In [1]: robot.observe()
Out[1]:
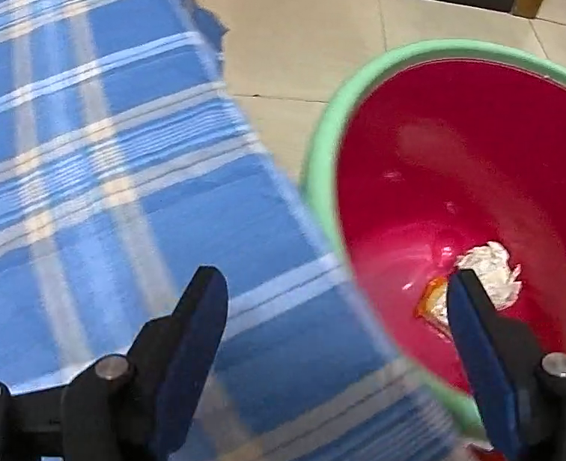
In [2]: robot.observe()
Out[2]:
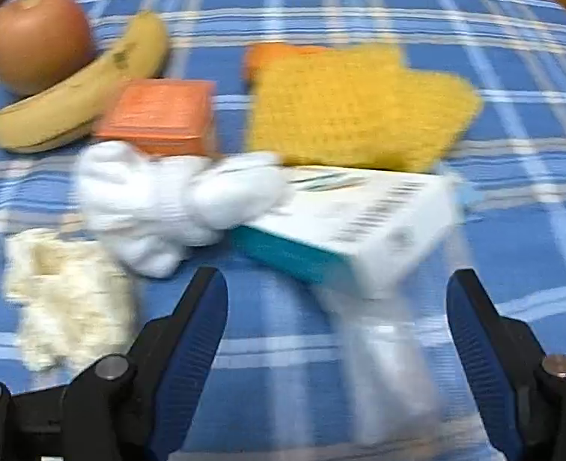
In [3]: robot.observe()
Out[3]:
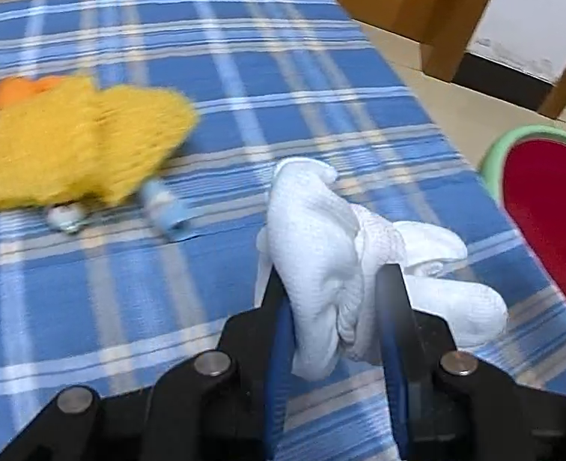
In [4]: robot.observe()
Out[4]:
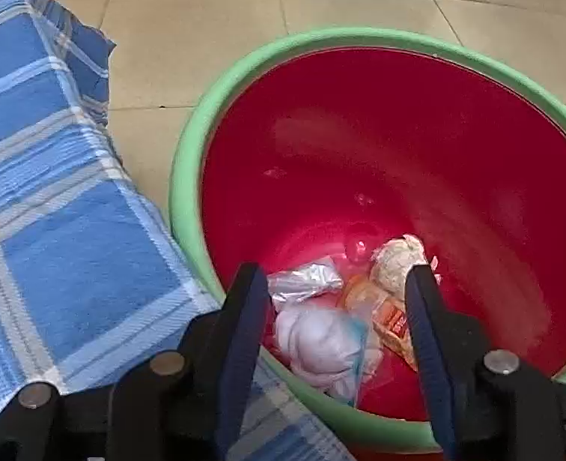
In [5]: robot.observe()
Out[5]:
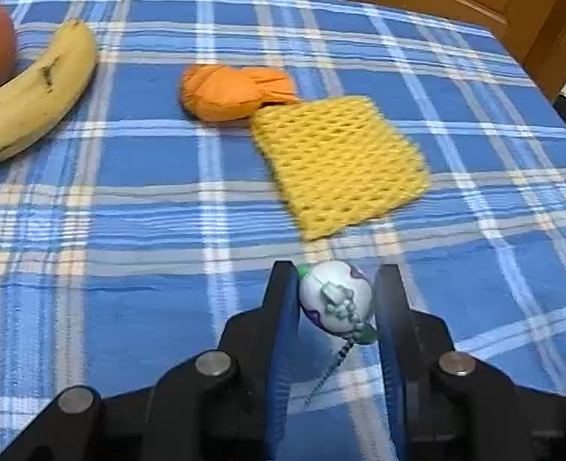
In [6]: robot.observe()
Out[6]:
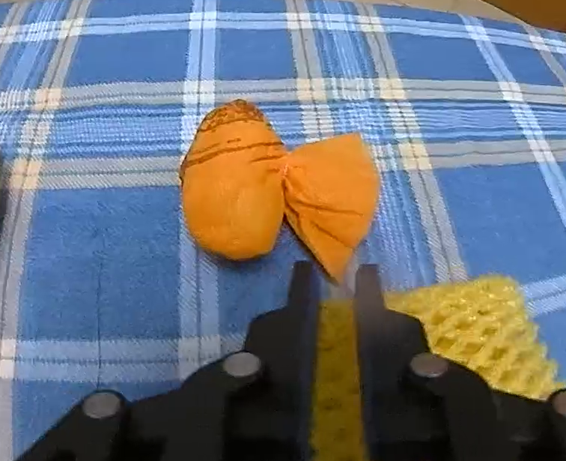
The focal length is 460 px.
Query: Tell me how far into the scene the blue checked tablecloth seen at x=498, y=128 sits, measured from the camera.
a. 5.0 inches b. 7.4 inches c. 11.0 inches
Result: b
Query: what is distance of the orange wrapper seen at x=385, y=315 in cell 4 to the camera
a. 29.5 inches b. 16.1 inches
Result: b
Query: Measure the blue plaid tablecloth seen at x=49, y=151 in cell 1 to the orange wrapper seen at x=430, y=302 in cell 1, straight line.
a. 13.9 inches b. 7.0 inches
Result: a
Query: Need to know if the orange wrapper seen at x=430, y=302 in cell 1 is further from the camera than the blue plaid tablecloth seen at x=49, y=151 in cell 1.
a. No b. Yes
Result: b
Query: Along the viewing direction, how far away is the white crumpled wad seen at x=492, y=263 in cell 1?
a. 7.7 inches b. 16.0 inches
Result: b
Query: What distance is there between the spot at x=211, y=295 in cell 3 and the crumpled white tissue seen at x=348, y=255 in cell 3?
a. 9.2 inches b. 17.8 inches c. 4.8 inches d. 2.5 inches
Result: c
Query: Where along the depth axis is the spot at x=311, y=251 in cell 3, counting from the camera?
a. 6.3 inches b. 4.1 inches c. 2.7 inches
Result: b
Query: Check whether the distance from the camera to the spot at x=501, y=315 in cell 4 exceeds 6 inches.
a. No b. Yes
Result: b
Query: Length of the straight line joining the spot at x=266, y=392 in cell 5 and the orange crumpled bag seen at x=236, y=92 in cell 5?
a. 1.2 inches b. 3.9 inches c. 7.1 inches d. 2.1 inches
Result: c
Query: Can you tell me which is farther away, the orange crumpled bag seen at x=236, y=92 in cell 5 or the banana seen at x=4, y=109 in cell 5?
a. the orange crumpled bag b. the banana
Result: a
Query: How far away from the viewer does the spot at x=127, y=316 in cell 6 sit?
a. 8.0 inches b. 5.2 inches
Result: b
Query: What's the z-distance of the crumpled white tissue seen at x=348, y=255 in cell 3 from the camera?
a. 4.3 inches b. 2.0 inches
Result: a
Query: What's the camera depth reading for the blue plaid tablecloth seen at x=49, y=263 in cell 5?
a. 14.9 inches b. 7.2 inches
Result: b
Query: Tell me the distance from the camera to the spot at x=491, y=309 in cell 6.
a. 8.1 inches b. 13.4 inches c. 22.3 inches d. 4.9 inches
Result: d
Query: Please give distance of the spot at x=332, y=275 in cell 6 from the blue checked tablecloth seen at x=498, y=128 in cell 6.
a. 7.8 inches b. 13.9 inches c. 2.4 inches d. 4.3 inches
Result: d
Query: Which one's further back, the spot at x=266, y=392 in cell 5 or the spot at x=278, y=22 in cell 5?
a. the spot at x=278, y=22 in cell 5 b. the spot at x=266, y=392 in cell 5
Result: a
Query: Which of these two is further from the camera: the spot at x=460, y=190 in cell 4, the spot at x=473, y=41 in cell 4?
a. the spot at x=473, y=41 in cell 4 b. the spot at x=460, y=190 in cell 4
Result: a
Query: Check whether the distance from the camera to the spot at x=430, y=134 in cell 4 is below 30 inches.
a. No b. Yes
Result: b
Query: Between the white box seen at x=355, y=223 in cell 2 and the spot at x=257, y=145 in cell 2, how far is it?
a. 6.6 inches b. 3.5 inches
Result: b
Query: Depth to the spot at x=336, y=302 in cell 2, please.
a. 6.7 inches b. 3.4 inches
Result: a
